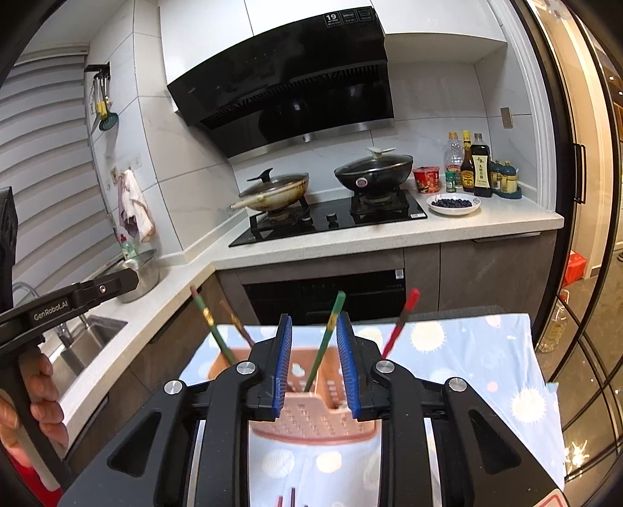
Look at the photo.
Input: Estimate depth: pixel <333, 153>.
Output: 1139 millimeters
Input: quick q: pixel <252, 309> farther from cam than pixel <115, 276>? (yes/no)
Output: yes
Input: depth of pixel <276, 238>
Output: 890 millimeters
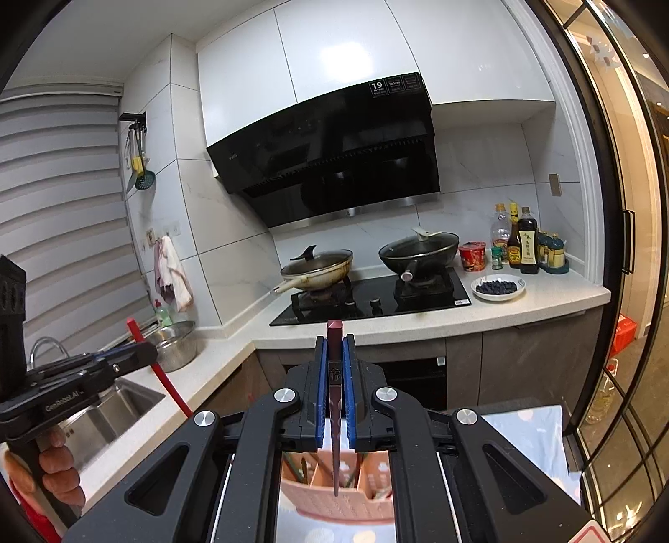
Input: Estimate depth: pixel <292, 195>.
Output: 1168 millimeters
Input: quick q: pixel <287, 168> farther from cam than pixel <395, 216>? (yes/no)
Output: no
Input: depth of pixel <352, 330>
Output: 821 millimeters
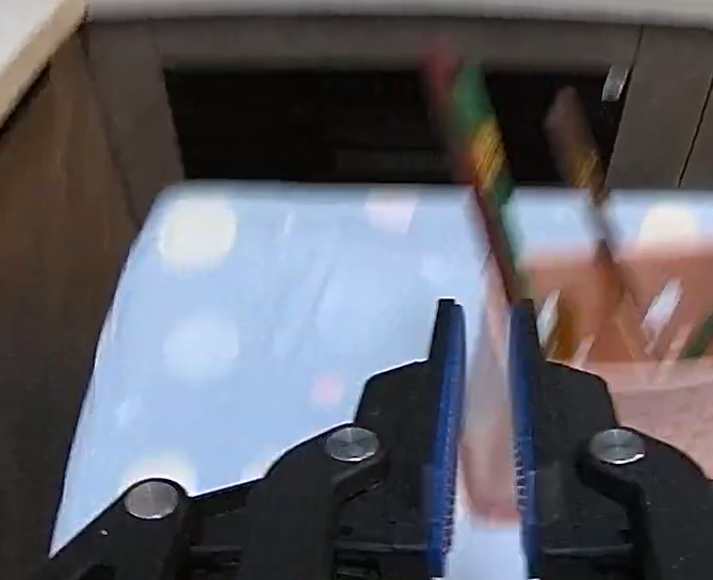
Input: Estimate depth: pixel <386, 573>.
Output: 73 millimeters
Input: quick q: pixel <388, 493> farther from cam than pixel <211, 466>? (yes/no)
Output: no
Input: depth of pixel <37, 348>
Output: 666 millimeters
